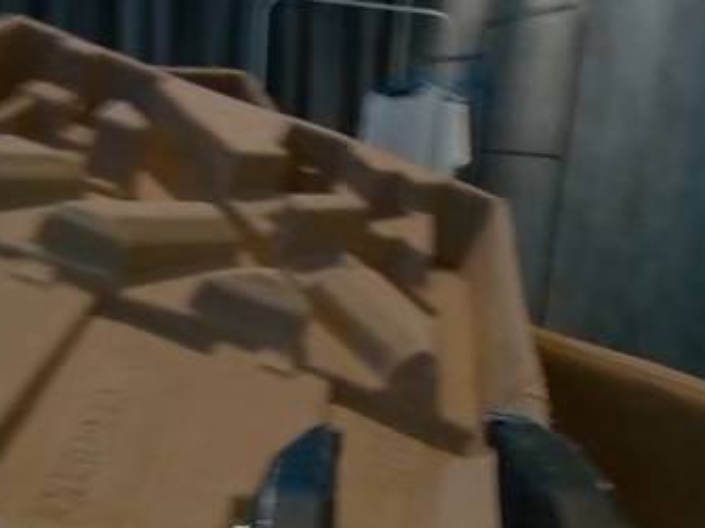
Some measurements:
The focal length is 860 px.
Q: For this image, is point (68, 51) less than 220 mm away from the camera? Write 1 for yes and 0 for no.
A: 0
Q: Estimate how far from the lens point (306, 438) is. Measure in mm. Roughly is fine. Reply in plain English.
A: Close to 100 mm.
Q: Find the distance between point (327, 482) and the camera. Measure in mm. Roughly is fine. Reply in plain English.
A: It's roughly 90 mm from the lens.
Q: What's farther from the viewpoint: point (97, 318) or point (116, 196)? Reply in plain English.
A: Probably point (116, 196).
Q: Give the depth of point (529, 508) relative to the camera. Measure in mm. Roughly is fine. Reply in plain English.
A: Approximately 87 mm.
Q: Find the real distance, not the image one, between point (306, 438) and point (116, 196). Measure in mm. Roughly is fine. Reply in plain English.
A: My estimate is 276 mm.
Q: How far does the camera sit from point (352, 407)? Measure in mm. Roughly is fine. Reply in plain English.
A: 284 mm, roughly.
